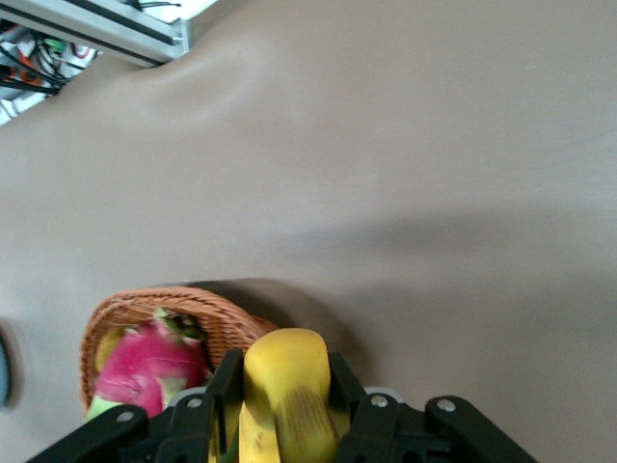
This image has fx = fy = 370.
The point at 91,341 appears at a camera distance of 45.1 cm.
Of the point at 370,367 and the point at 513,285, the one sitting further away is the point at 370,367.
The distance from the point at 513,285 to the point at 370,367 is 13.5 cm.
Measured from the camera, the point at 112,154 is 49.9 cm away.
Measured point to point, the point at 166,337 and the point at 253,257 are 11.4 cm apart.
The distance from the camera to the point at 166,337 is 36.1 cm.
Along the camera's viewing axis, the point at 253,257 is 38.1 cm out.
